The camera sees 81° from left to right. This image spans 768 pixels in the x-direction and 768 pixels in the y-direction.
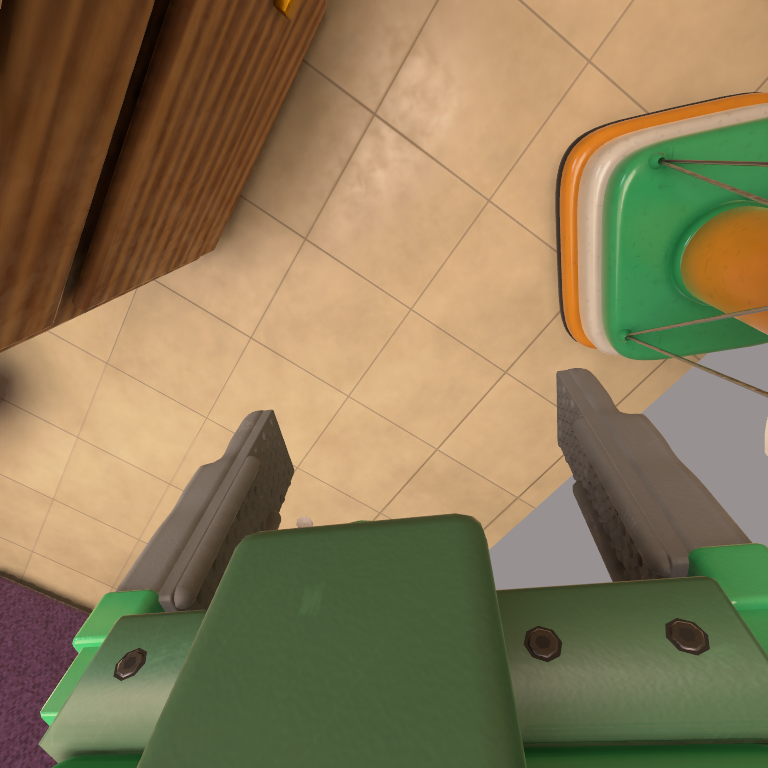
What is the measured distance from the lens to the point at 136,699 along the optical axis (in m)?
0.064

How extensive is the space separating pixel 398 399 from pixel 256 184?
0.691m

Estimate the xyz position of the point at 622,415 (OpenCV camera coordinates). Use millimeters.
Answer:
(61, 8, 115)

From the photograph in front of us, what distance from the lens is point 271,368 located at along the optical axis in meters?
1.338

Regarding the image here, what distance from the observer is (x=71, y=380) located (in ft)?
4.606

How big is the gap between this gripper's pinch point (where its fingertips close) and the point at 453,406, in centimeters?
121.5

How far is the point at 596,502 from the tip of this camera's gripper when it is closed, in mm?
62

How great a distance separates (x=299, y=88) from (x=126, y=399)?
1030 mm

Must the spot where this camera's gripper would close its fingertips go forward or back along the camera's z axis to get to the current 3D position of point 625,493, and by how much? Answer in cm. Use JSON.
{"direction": "back", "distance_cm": 6.3}

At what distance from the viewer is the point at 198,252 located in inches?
40.13

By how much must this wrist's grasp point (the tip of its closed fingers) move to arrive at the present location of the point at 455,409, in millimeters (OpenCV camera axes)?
(205, 63, 1202)

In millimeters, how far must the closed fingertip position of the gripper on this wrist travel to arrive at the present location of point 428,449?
1295

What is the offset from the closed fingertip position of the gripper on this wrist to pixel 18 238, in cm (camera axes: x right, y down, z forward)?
(-38.9, -16.5, 30.9)

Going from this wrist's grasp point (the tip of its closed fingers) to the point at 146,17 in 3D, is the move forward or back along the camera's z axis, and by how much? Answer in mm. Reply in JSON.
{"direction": "forward", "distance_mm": 298}

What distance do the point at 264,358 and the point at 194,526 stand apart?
1.258 meters

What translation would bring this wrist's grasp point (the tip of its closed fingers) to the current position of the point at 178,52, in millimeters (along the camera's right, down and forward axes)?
(-255, -408, 379)

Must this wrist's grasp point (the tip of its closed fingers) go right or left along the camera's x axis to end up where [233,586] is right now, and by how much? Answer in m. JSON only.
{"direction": "left", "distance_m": 0.027}

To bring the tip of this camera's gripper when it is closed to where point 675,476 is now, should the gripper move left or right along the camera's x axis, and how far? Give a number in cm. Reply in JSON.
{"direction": "right", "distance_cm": 5.0}

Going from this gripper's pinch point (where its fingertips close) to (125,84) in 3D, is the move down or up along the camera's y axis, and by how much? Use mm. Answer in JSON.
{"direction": "up", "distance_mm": 335}

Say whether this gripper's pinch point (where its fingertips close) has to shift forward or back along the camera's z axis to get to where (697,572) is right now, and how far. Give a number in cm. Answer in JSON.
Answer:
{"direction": "back", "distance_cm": 8.2}
